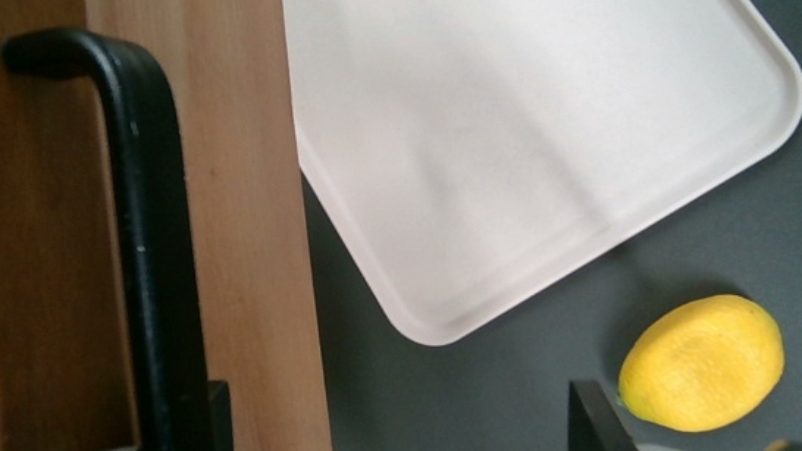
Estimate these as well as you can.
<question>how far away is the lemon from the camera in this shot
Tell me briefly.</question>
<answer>Seen from the camera, the lemon lies at a depth of 0.277 m.</answer>
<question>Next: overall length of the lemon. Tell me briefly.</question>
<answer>The overall length of the lemon works out to 0.085 m.</answer>
